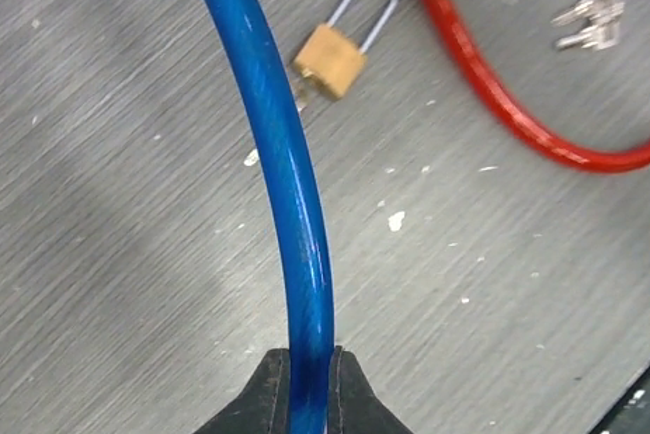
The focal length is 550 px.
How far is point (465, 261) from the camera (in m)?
0.317
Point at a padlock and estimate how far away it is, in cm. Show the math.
Pixel: (329, 61)
Edge pixels: (331, 14), (371, 43)
Span in pixels = √((371 - 331)² + (43 - 14)²) = 49 px
Actual span ≈ 2.5 cm
Distance from the camera = focal length · actual span / span in pixels = 550 · 2.5 / 49 = 28.1 cm
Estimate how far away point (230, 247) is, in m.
0.279
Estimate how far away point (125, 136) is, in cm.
26.0
